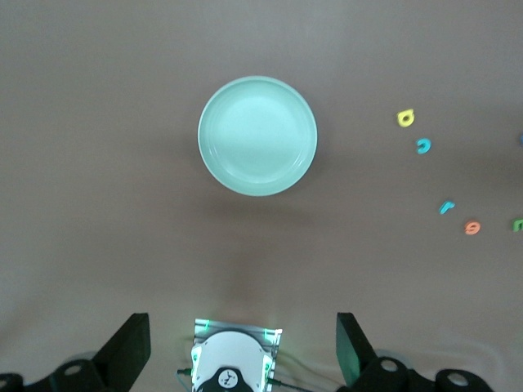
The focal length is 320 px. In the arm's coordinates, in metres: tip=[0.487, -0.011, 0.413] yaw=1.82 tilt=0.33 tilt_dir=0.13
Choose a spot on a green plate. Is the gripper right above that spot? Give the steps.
Green plate: pixel (257, 128)
Spot straight below the gripper: (266, 138)
Offset right in the picture ≈ -0.016 m
Offset up in the picture ≈ 0.018 m
Picture right, in the arm's axes = (cos(yaw), sin(yaw)) = (cos(1.82), sin(1.82)) = (-0.247, 0.969)
Picture up, in the arm's axes = (-sin(yaw), cos(yaw)) = (-0.969, -0.247)
Move = offset right · picture right + offset up · picture up = -0.016 · (-0.247, 0.969) + 0.018 · (-0.969, -0.247) = (-0.013, -0.020) m
Target = tip + move = (0.487, -0.011) + (-0.013, -0.020) = (0.474, -0.031) m
Distance to move = √((-0.013)² + (-0.020)²) = 0.024 m
Lined up (within 0.02 m)? 0.024 ≥ 0.02, so no
